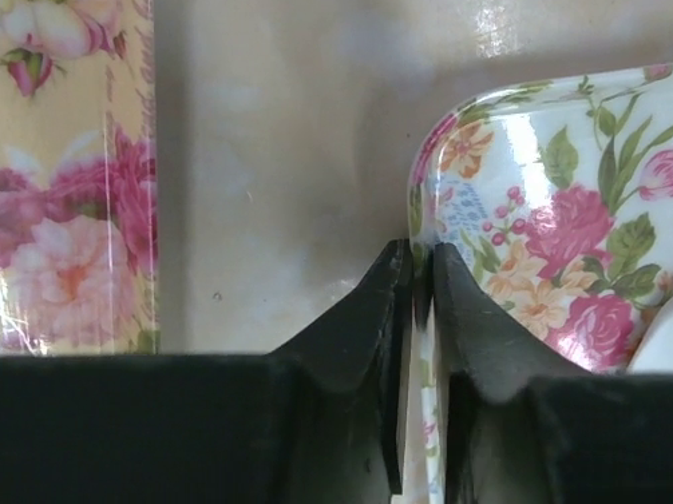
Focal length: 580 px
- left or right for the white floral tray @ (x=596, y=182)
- Right
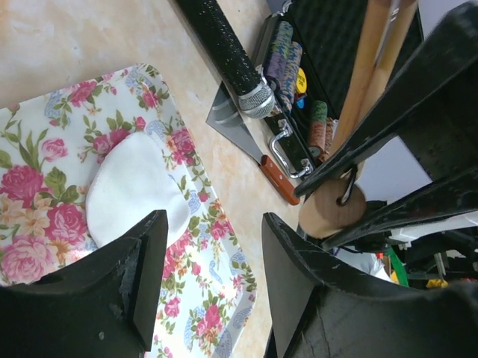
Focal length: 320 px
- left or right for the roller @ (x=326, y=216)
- Right
